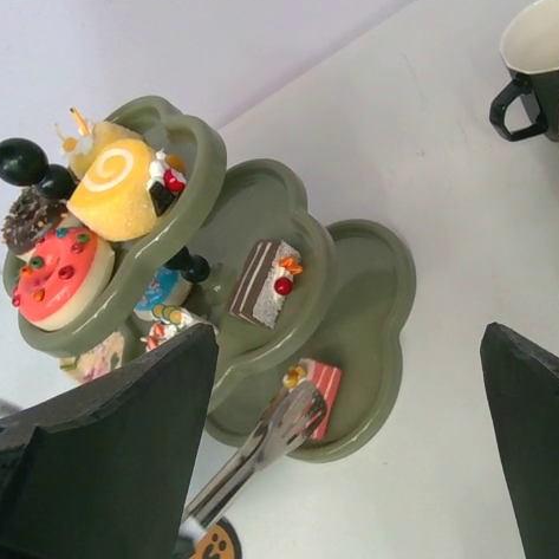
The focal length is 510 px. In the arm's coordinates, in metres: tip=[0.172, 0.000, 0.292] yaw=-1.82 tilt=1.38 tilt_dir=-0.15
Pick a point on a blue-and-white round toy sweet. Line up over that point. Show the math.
Blue-and-white round toy sweet: pixel (167, 292)
Spot straight below the gripper: (535, 452)
Offset right in the image ≈ -0.246 m
Offset up in the image ≈ 0.123 m
Image right, in the arm's axes = (cos(yaw), sin(yaw)) = (cos(-1.82), sin(-1.82)) = (-0.247, -0.969)
Image up, in the arm's axes = (-sin(yaw), cos(yaw)) = (0.969, -0.247)
Move = offset right × image right + offset up × image up = -0.246 × (-0.247, -0.969) + 0.123 × (0.969, -0.247) = (0.180, 0.208) m
Goal = tip + move = (0.172, 0.000) + (0.180, 0.208) = (0.352, 0.208) m
Length of the move = √(0.180² + 0.208²) = 0.275 m
Lined up to begin with (within 0.02 m)? 0.275 ≥ 0.02, so no
